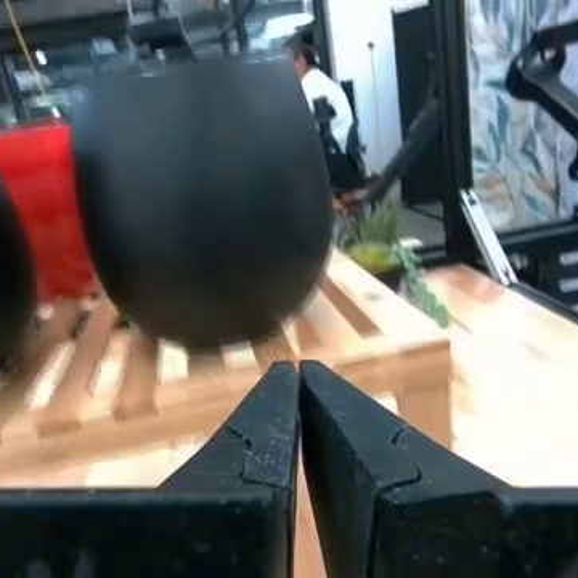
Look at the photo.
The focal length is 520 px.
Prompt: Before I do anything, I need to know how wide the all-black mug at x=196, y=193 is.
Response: Around 0.100 m, I'd say.

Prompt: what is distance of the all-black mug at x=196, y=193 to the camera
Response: Estimated at 0.186 m.

